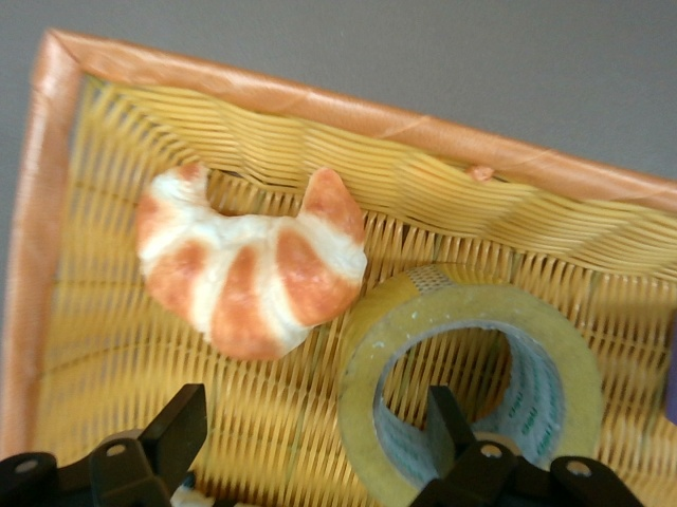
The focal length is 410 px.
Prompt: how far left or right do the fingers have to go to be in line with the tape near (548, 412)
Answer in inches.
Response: 4.0 right

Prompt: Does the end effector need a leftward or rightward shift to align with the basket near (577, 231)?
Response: right

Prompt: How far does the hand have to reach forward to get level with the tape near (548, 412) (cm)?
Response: 1.7

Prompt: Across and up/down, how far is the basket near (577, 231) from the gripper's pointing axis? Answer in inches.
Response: 4.4 right and 2.8 up

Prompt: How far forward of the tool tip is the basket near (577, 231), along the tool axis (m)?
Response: 0.017

